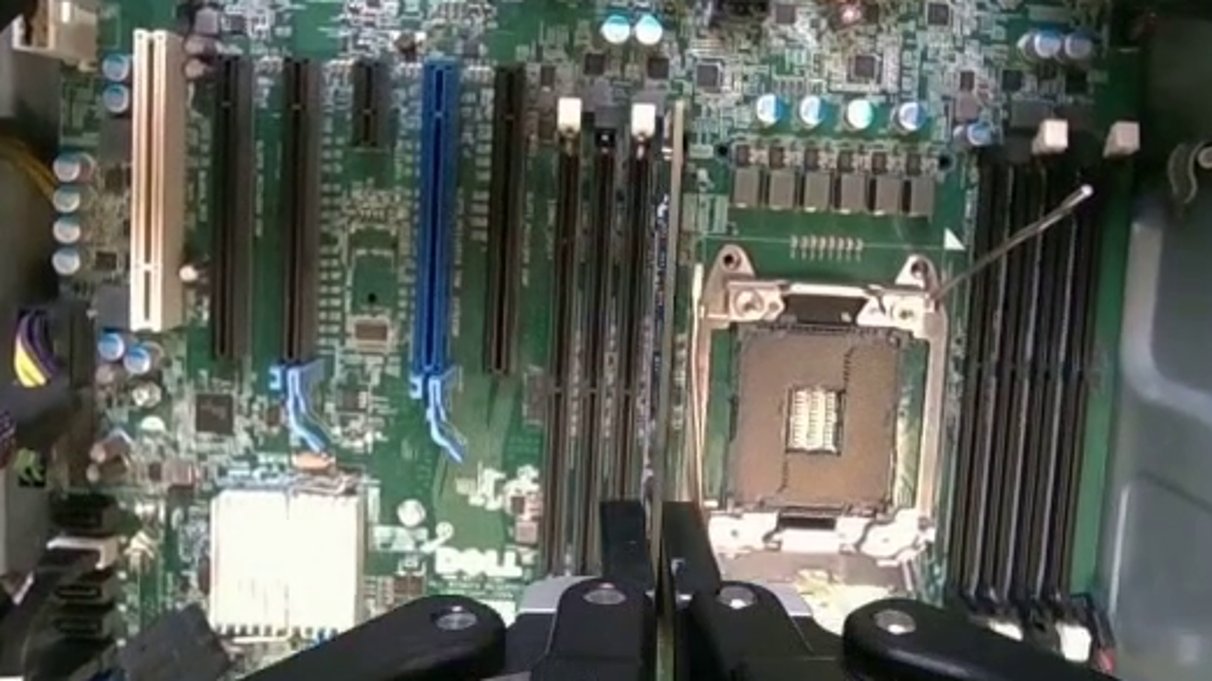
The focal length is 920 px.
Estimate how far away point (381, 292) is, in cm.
27.7
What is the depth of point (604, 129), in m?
0.256
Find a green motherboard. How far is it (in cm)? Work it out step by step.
Position in the image: (469, 323)
Edges: (70, 289), (977, 236)
Size in pixels = √((977 − 70)² + (289 − 236)²) = 909 px
True size ≈ 27.4 cm
Distance from the camera = focal length × true size / size in pixels = 920 × 27.4 / 909 = 27.7 cm
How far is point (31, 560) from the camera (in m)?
0.279
